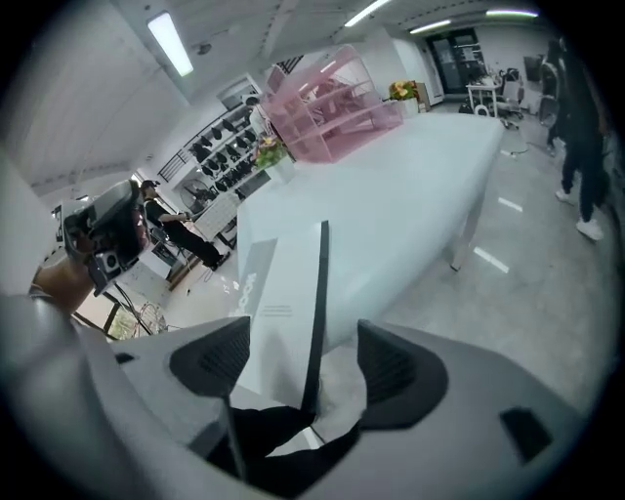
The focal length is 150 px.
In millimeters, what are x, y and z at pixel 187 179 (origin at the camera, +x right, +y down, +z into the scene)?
(-5954, -3512, 5739)

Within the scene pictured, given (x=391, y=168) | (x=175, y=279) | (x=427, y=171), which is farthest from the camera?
(x=175, y=279)

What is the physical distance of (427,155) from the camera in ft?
0.66

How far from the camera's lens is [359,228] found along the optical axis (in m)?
0.18

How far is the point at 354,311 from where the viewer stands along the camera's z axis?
0.13m

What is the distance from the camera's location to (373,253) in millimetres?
150

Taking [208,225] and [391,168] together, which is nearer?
[391,168]

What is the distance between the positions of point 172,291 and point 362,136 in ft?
15.40

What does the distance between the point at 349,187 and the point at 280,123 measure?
37.2 centimetres

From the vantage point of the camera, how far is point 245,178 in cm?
275.2

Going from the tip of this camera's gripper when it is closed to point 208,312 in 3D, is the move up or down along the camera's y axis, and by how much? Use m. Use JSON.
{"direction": "down", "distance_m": 0.776}

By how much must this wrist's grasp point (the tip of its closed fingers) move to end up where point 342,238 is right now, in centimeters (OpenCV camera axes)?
(5.2, -6.7, 7.8)

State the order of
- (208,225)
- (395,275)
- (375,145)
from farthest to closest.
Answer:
(208,225), (375,145), (395,275)

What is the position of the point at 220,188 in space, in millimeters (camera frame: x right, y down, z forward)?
(-1757, -1235, 2629)

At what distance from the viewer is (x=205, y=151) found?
2.16 meters

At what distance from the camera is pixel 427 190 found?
0.16 meters

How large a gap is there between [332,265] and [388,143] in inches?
14.27

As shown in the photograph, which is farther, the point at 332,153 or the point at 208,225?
the point at 208,225

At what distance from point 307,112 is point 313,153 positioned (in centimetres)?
14.0

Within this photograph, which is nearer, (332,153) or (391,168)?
(391,168)

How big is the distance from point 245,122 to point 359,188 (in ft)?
10.89

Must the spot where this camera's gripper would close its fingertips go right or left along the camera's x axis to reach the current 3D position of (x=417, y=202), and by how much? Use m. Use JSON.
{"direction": "right", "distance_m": 0.147}

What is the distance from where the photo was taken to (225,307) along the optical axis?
156.0 cm

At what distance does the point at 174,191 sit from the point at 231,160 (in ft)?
20.59

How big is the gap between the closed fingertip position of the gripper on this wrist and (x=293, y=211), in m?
0.23

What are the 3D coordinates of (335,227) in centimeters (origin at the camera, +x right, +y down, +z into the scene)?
(4.0, -3.2, 20.3)

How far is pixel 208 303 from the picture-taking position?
1.79m
